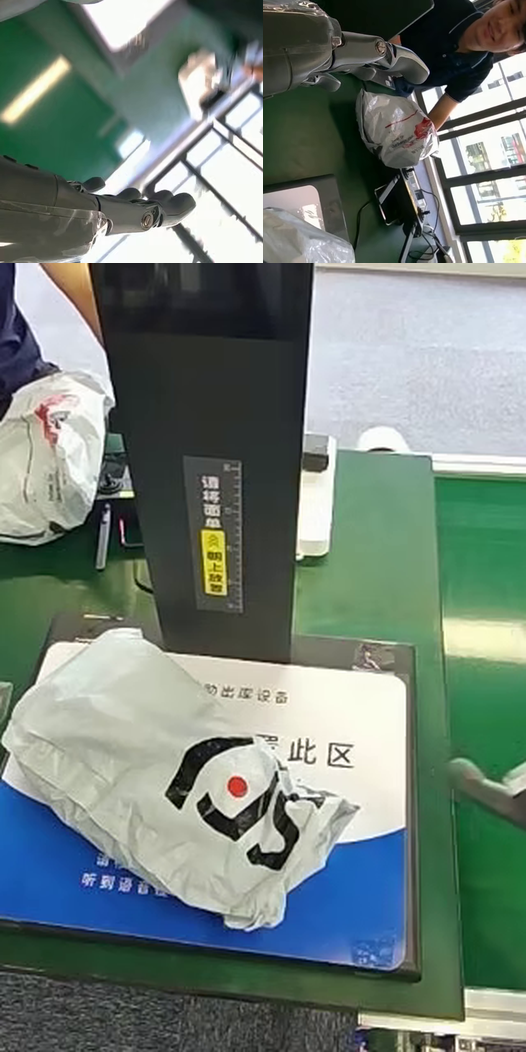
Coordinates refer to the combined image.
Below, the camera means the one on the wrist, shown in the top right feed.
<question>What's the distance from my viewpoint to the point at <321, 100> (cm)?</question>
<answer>46</answer>
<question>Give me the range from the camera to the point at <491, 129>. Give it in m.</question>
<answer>2.96</answer>
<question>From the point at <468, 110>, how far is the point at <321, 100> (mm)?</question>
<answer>2890</answer>
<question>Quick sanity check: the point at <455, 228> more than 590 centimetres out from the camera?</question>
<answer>no</answer>
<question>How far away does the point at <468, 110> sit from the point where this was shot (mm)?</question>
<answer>3133</answer>
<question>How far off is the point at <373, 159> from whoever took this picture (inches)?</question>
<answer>22</answer>
